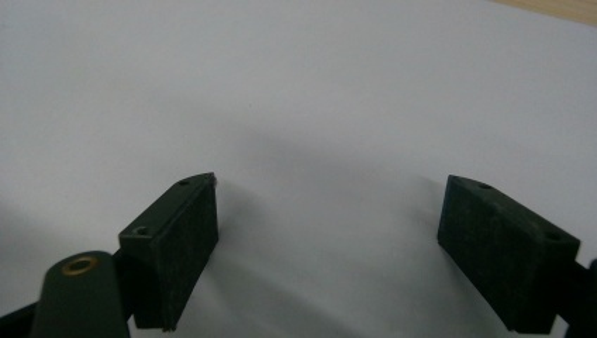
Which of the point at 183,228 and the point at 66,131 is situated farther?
the point at 66,131

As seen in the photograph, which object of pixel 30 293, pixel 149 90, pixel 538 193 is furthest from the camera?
pixel 149 90

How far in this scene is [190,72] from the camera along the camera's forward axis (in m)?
0.141

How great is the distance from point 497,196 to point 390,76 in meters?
0.082

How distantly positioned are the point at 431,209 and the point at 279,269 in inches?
2.24

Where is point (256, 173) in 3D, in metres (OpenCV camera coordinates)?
(-0.015, 0.002, 0.114)

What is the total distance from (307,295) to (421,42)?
13.1cm

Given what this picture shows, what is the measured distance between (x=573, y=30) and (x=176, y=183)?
0.670ft

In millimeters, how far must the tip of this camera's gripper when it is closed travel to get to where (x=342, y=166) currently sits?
11

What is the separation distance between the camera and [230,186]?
112mm

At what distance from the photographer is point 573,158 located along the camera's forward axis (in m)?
0.118

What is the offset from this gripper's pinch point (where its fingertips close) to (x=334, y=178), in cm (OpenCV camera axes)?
(0.5, -0.3, 0.1)

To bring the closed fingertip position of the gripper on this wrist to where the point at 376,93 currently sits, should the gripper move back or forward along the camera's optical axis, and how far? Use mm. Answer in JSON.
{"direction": "forward", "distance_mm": 22}

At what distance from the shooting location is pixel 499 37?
0.154 meters

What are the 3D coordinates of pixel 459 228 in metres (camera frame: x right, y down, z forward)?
(0.043, 0.016, 0.081)

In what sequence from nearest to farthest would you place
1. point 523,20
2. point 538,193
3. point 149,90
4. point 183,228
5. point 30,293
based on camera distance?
point 183,228
point 30,293
point 538,193
point 149,90
point 523,20

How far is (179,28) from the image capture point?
15.6cm

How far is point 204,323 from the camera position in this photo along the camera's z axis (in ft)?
0.291

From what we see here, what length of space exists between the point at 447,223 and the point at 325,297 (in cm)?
4.2

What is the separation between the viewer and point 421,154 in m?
0.119

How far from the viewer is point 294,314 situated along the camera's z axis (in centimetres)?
9.0

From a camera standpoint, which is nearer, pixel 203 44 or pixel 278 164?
pixel 278 164

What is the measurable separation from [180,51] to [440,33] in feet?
0.427

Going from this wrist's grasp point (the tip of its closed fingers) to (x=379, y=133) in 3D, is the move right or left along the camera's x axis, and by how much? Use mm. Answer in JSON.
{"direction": "right", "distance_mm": 24}

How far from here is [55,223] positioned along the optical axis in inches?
4.09

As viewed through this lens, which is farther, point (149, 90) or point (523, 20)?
point (523, 20)

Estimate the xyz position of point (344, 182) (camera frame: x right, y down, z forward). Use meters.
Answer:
(0.017, 0.005, 0.113)
